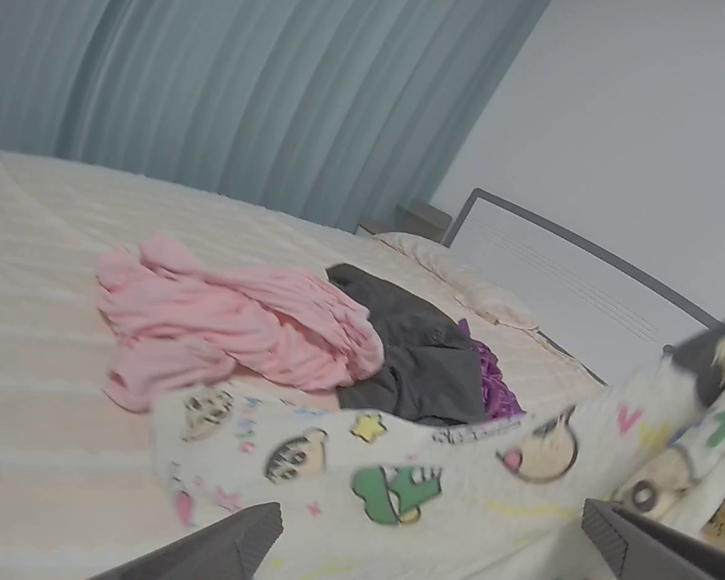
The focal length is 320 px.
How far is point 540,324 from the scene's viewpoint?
118.9cm

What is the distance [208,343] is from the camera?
304 millimetres

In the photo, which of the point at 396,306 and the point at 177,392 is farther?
the point at 396,306

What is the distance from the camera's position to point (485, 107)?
1.695 m

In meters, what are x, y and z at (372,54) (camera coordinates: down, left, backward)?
(-1.062, -0.002, -1.321)

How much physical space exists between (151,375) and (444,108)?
6.083 ft

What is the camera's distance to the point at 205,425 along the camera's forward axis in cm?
20.8

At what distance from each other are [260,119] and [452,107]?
101.2 cm

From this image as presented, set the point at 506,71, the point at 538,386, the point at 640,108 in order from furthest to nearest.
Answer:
the point at 506,71 > the point at 640,108 > the point at 538,386

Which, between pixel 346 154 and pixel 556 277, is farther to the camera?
pixel 346 154

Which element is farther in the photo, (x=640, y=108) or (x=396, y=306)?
(x=640, y=108)

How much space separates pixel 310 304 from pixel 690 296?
120.5 cm

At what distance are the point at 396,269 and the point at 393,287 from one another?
538 millimetres

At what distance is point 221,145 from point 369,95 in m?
0.677

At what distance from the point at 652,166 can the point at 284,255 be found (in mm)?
1360

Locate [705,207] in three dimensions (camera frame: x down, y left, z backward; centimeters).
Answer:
(-36.6, -117.4, -73.9)

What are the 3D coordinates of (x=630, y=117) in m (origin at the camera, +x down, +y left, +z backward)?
(-0.807, -1.079, -1.013)

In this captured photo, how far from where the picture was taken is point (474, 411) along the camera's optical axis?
0.334m

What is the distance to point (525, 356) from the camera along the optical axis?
33.17 inches

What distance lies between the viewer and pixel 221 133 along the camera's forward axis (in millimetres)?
1239

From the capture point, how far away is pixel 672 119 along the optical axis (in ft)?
2.821

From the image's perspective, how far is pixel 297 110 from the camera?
132.9cm

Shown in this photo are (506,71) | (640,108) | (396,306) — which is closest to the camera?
(396,306)
